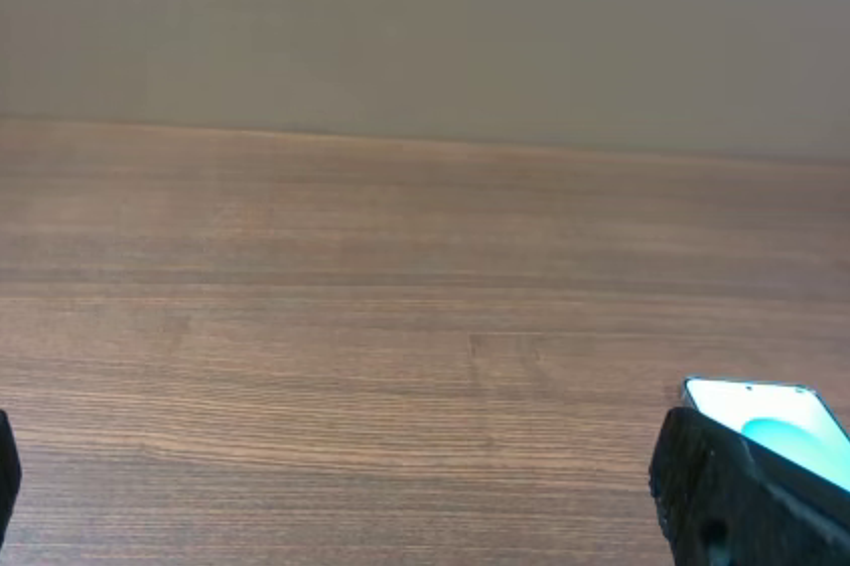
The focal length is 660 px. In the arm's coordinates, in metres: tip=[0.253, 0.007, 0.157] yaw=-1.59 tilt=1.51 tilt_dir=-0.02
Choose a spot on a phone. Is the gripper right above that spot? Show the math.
Phone: pixel (774, 411)
Going straight down, the gripper lands: below the image
Error right in the image ≈ 0.235 m
Error up in the image ≈ 0.175 m
Image right, in the arm's axes = (cos(yaw), sin(yaw)) = (cos(-1.59), sin(-1.59)) = (-0.019, -1.000)
Image up, in the arm's axes = (-sin(yaw), cos(yaw)) = (1.000, -0.019)
Move = error right · image right + error up · image up = 0.235 · (-0.019, -1.000) + 0.175 · (1.000, -0.019) = (0.171, -0.238) m
Target = tip + move = (0.253, 0.007) + (0.171, -0.238) = (0.424, -0.231) m
Length of the move = √(0.171² + (-0.238)²) = 0.293 m
Lined up (within 0.02 m)? 0.293 ≥ 0.02, so no
